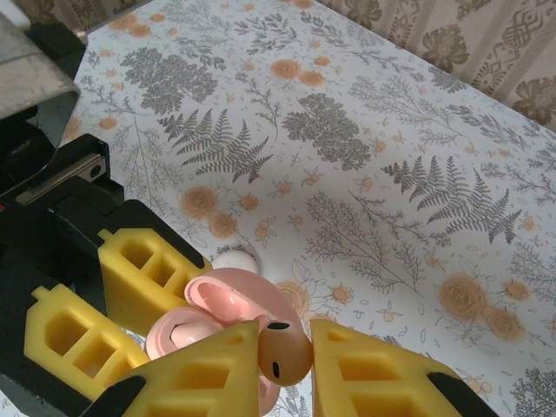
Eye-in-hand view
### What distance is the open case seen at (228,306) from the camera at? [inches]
4.6 inches.

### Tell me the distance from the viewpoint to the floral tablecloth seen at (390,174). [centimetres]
40.0 centimetres.

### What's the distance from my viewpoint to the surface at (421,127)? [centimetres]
43.4 centimetres.

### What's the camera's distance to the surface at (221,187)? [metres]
0.391 metres.

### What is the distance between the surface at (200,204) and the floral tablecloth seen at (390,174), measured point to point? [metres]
0.223 metres.

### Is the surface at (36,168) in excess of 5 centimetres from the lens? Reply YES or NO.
YES.

